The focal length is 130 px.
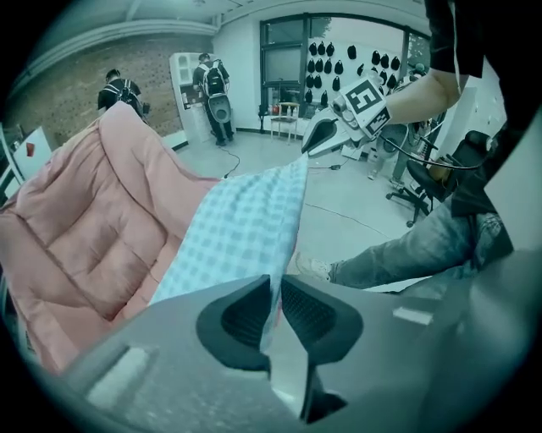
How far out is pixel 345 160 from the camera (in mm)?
1729

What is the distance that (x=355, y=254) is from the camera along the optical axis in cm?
76.7

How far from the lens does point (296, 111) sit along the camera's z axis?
1951mm

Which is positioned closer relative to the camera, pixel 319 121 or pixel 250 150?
pixel 319 121

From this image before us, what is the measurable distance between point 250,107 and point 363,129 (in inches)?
118.75

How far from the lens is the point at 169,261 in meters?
0.299

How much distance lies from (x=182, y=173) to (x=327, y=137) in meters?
0.342

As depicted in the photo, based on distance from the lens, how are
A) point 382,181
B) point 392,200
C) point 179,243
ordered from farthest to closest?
point 382,181, point 392,200, point 179,243

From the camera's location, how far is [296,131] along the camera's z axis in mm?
2193

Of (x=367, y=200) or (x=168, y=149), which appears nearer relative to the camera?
(x=168, y=149)

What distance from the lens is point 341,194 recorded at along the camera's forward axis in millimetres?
1177

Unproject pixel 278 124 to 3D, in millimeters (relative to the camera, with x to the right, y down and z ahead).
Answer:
(93, -1642, 2128)

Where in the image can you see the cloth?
(246, 227)

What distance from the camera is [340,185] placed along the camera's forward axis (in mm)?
1271

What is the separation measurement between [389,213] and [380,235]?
356mm

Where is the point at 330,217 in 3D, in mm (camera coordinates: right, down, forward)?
(462, 46, 978)

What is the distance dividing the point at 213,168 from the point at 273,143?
1.172 m

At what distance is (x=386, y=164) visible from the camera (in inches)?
62.45
